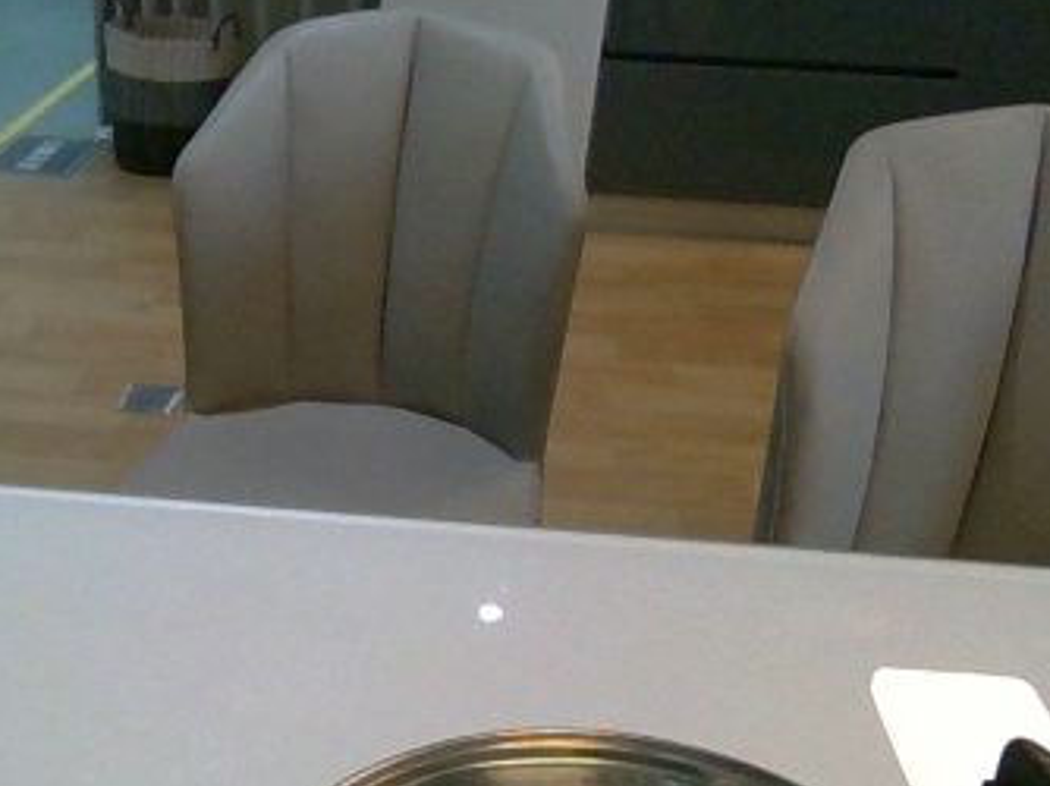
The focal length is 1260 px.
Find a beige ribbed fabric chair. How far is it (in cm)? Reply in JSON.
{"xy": [385, 237], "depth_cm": 153.7}
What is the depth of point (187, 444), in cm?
154.2
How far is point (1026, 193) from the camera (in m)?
1.13
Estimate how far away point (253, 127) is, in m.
1.46
